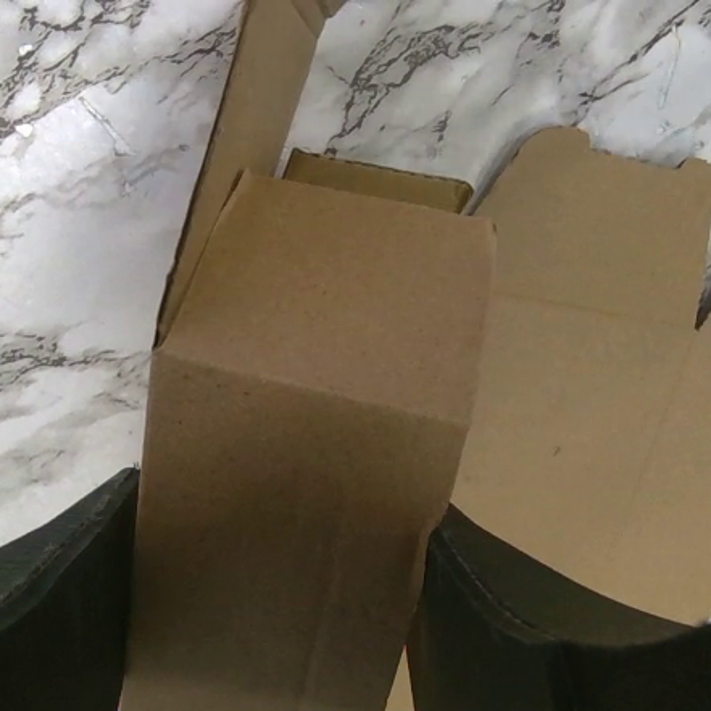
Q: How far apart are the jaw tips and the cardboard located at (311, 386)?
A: 5.6cm
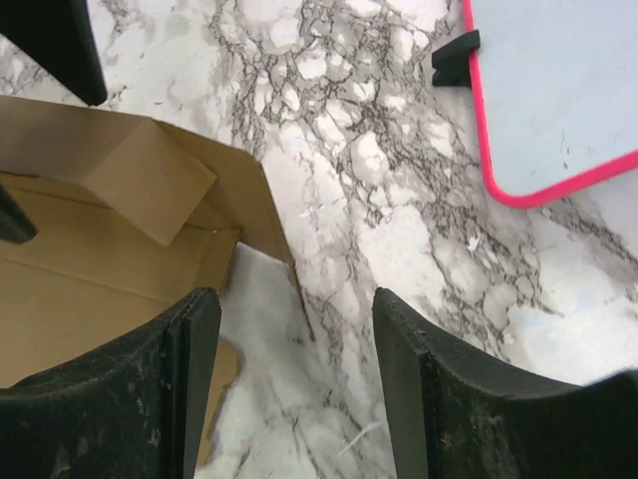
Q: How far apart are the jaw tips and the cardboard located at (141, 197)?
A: 7.6cm
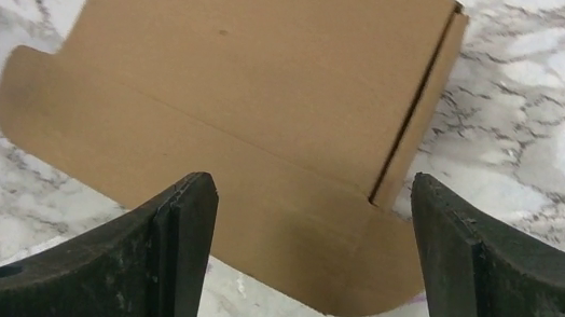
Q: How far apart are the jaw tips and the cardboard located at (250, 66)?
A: 8.0cm
